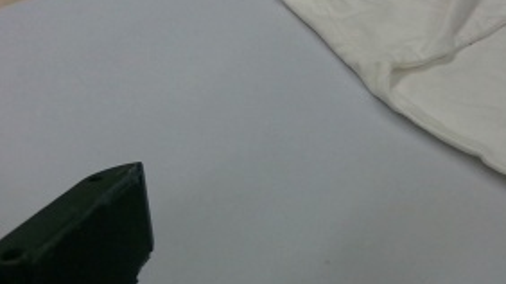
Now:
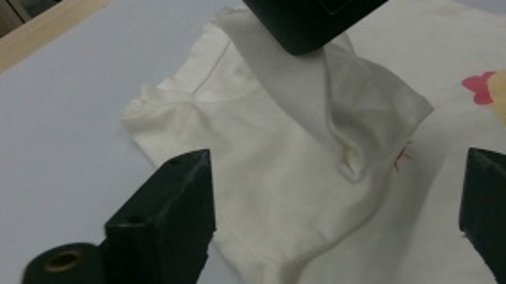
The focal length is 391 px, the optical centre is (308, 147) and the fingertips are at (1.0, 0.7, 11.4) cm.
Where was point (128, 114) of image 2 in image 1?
out of view
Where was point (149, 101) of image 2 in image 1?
out of view
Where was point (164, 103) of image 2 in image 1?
out of view
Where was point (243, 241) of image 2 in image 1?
[363, 51]
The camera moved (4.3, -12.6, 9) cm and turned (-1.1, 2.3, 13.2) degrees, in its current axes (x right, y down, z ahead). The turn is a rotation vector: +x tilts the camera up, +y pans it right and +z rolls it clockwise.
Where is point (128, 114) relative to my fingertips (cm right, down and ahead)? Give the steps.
Same point in image 1: out of view, so can't triangulate
Depth ≈ 25.0 cm
Right of the camera = (x - centre x) · depth / focal length = (128 - 308) · 25.0 / 391 = -11.5 cm
Down from the camera = (y - centre y) · depth / focal length = (114 - 147) · 25.0 / 391 = -2.1 cm
From the fingertips = (right, down, depth) - fingertips = (-11.5, -2.1, 25.0) - (1.0, 0.7, 11.4) = (-12.5, -2.8, 13.6) cm
Between the fingers? no
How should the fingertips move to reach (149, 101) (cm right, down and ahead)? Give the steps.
Same point in image 1: out of view, so can't triangulate
Depth ≈ 26.0 cm
Right of the camera = (x - centre x) · depth / focal length = (149 - 308) · 26.0 / 391 = -10.6 cm
Down from the camera = (y - centre y) · depth / focal length = (101 - 147) · 26.0 / 391 = -3.1 cm
From the fingertips = (right, down, depth) - fingertips = (-10.6, -3.1, 26.0) - (1.0, 0.7, 11.4) = (-11.6, -3.8, 14.6) cm
Between the fingers? no
